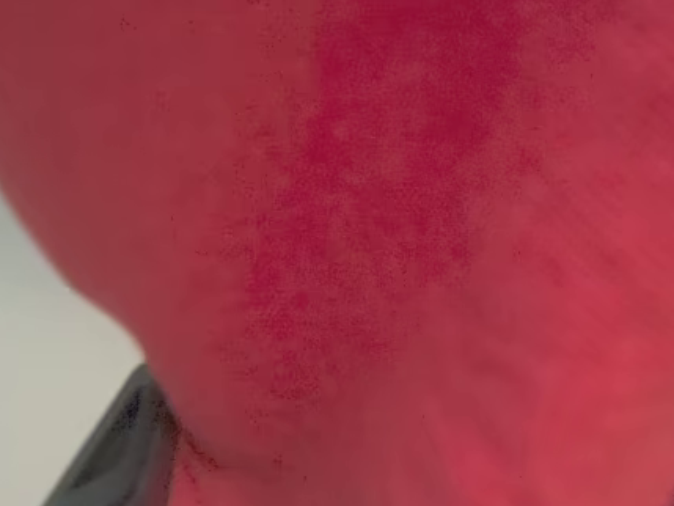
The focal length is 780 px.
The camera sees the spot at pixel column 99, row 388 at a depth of 75.7 cm.
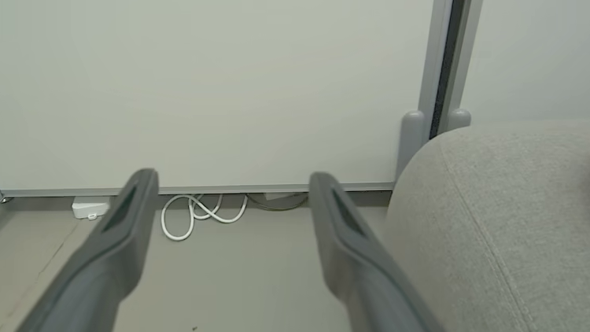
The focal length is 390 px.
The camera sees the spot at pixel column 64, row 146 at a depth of 76.8 cm.
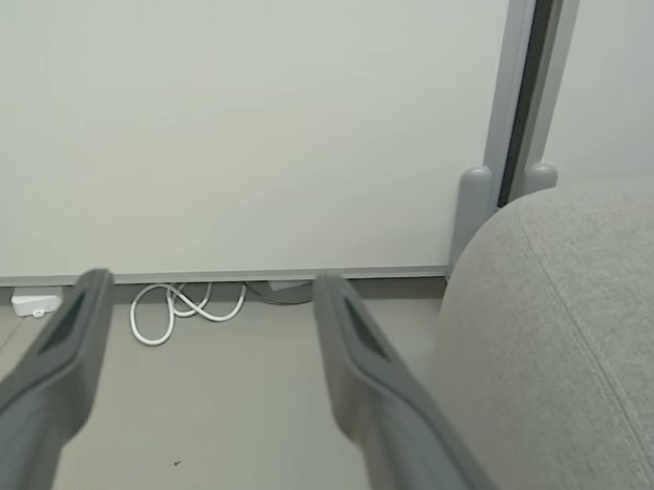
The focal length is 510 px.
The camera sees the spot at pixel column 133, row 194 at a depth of 72.1 cm.
